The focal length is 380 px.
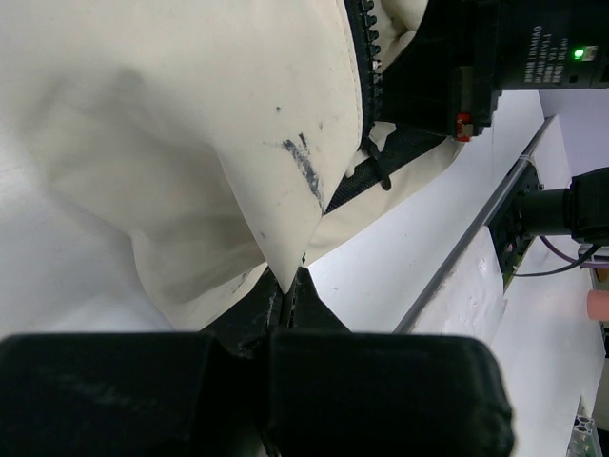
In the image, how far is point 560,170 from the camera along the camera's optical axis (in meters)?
0.683

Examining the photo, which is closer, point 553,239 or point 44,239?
point 44,239

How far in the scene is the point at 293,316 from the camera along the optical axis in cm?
9.2

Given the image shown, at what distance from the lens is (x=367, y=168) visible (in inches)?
12.28

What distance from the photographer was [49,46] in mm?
142

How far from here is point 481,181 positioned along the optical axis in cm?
47.0

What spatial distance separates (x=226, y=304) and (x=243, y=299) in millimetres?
122

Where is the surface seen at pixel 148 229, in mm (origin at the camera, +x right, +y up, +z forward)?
(-78, 1, 186)

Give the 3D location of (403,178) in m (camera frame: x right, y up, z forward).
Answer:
(0.092, 0.049, 0.346)

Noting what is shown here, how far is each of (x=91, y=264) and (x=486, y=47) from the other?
228 millimetres

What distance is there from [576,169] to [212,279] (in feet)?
2.574

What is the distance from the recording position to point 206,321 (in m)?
0.213

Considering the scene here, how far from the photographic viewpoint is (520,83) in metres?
0.210

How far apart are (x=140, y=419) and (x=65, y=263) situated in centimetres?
16.9

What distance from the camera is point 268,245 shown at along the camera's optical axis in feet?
0.393

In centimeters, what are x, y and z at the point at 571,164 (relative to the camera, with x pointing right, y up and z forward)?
(51.8, 13.2, 71.8)

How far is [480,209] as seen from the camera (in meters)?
0.465

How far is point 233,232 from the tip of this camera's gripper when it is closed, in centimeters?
6.2

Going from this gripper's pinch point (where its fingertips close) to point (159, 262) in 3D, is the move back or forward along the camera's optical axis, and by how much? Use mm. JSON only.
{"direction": "forward", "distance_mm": 42}

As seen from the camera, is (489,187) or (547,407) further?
(547,407)

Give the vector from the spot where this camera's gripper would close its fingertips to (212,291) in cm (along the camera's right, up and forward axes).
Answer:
(-4.6, -1.7, 6.2)

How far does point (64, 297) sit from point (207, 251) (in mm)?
69

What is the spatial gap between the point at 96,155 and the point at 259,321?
0.127 m

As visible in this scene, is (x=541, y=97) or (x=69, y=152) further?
(x=541, y=97)

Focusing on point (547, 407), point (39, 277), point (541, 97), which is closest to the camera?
point (39, 277)

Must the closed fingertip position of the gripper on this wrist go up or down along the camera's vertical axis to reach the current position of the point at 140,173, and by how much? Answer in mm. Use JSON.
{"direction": "up", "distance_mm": 44}

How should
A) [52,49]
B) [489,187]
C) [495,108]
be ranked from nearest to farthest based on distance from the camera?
[52,49] → [495,108] → [489,187]
